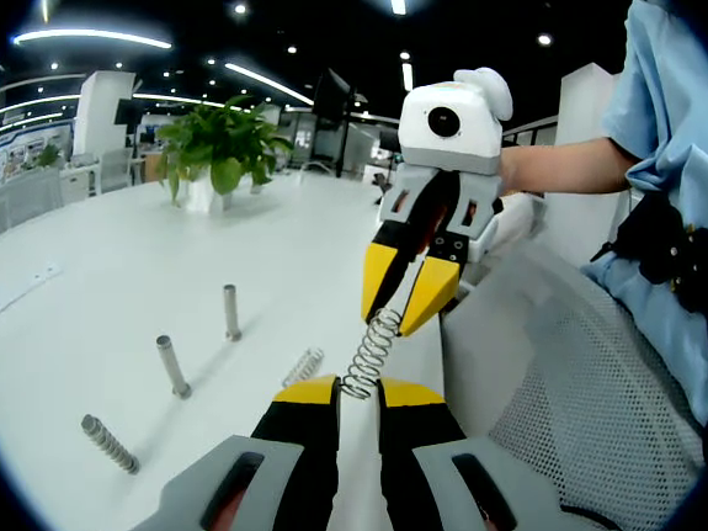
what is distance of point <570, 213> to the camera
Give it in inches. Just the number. 51.5
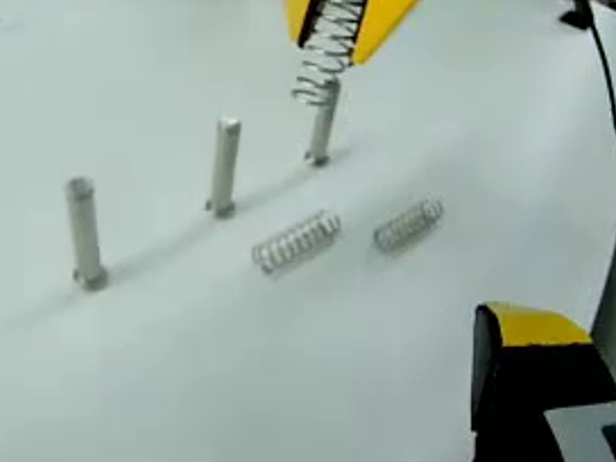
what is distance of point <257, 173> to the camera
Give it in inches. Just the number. 11.9
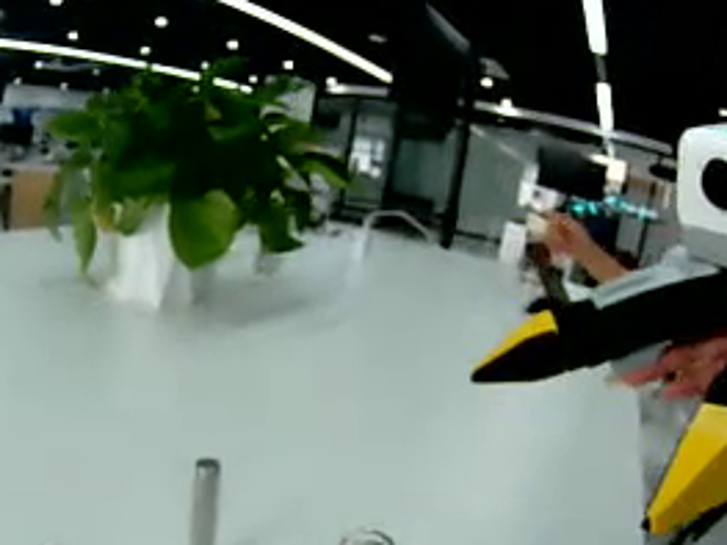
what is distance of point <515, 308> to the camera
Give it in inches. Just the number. 41.8
